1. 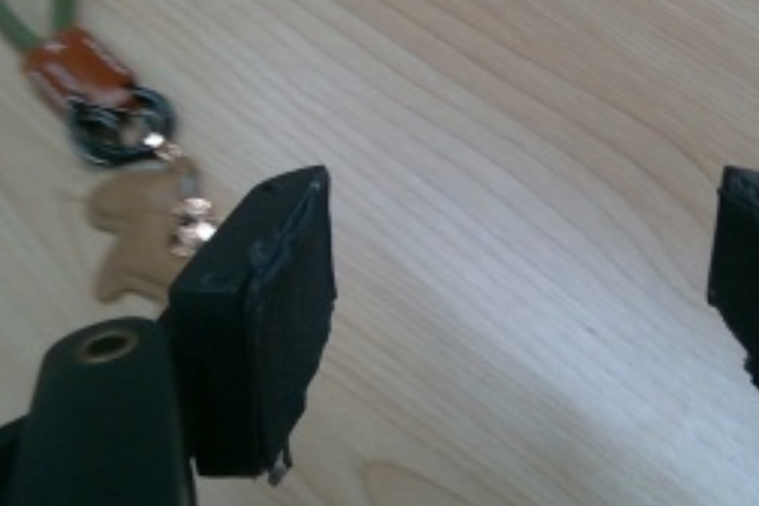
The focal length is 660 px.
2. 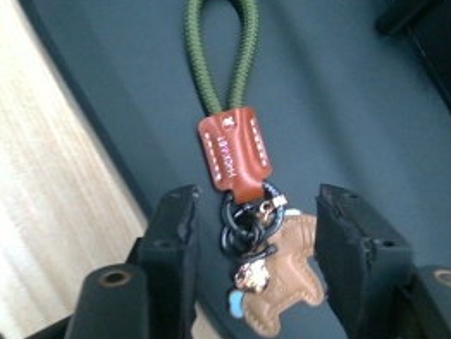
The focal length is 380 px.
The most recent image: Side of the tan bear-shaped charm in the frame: right.
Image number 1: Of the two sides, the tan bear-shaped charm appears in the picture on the left.
